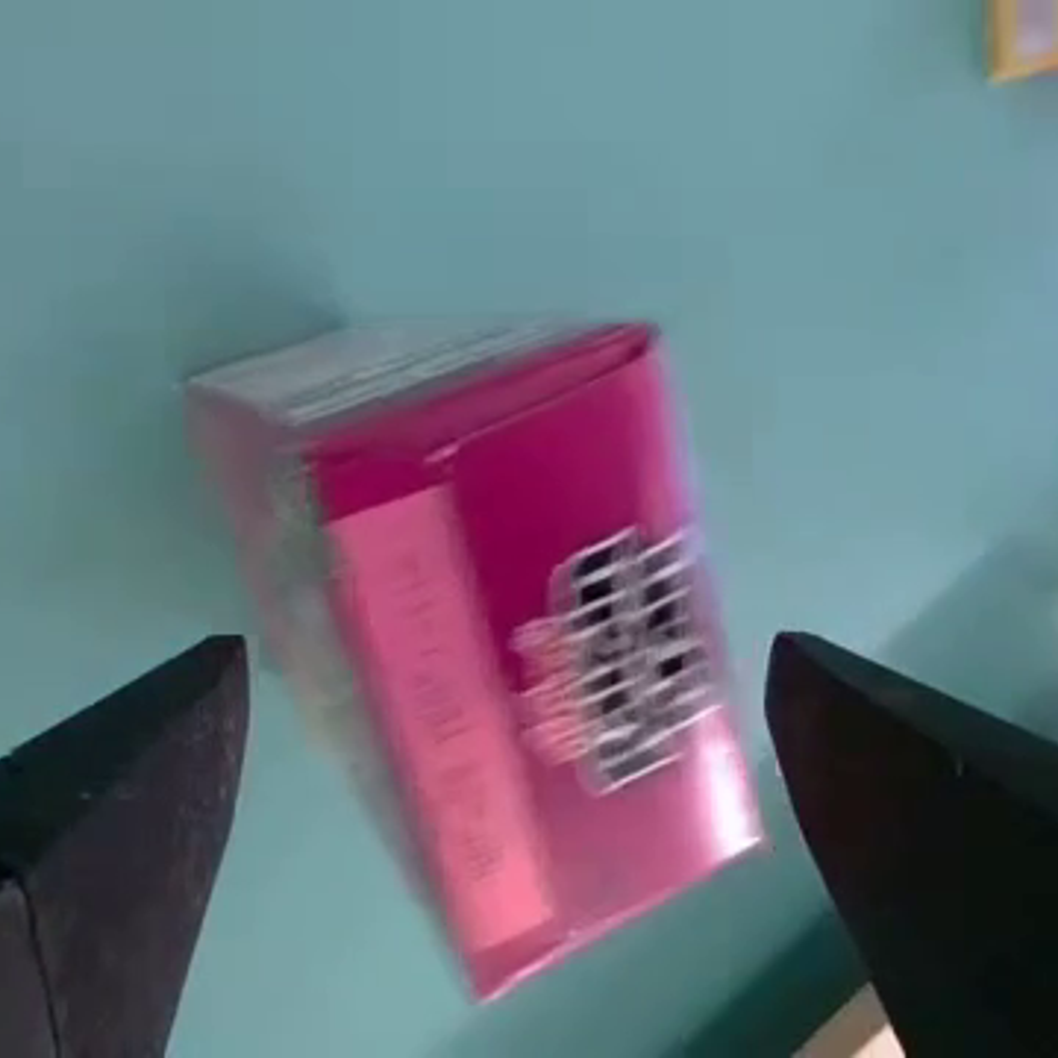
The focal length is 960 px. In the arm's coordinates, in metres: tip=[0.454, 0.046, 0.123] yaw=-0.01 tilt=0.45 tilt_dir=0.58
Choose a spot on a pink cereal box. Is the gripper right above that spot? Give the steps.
Pink cereal box: pixel (477, 630)
Where the gripper would land: (518, 681)
Offset right in the image: about -0.005 m
Offset up in the image: about 0.006 m
Image right, in the arm's axes = (cos(yaw), sin(yaw)) = (cos(-0.01), sin(-0.01)) = (1.000, -0.010)
Image up, in the arm's axes = (-sin(yaw), cos(yaw)) = (0.010, 1.000)
Move = offset right * image right + offset up * image up = -0.005 * (1.000, -0.010) + 0.006 * (0.010, 1.000) = (-0.005, 0.006) m
New position = tip + move = (0.454, 0.046) + (-0.005, 0.006) = (0.449, 0.052) m
Length of the move = sqrt((-0.005)^2 + 0.006^2) = 0.008 m
Lined up (within 0.02 m)? 0.008 < 0.02, so yes
